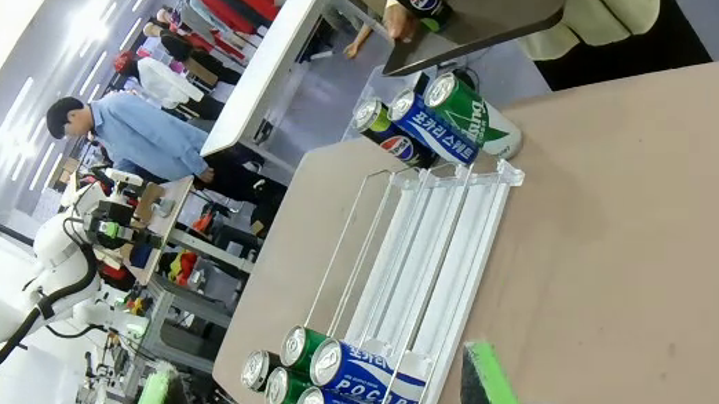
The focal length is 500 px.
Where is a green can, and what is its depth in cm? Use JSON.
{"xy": [451, 98], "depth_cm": 58.6}
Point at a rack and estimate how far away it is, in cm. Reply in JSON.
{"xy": [402, 309], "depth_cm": 66.6}
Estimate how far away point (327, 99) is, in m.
3.737
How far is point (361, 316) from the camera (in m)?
0.731
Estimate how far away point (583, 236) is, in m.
0.491
